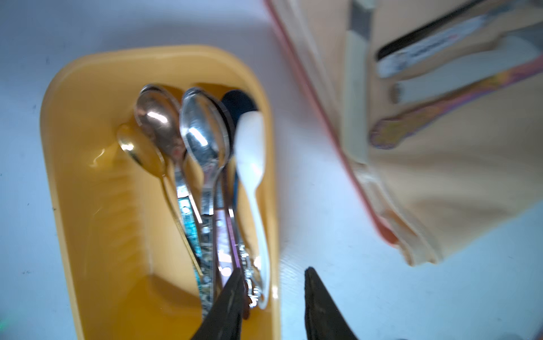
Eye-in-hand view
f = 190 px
On which side of the silver spoon near (203, 129), right or left as the camera sees it, should a brace go so it doesn't tip when the gripper pushes it sideways?
=> Left
Which side of the silver spoon near (203, 129) do I put my fingers on to slide it farther from the gripper, left or right, in the camera view?
=> Right
